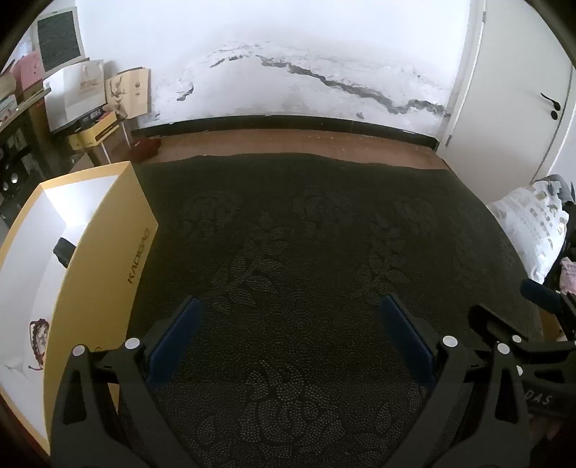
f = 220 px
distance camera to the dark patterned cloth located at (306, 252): 0.26 metres.
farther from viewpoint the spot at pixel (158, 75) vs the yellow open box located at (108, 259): The spot at pixel (158, 75).
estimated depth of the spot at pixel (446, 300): 0.22 metres.
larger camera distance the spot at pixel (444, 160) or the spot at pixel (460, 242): The spot at pixel (444, 160).
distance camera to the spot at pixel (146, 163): 1.13 metres.
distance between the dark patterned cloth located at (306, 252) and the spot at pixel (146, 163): 1.35 metres.
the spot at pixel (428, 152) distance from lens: 1.48 metres.
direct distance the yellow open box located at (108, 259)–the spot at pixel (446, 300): 0.39 metres.
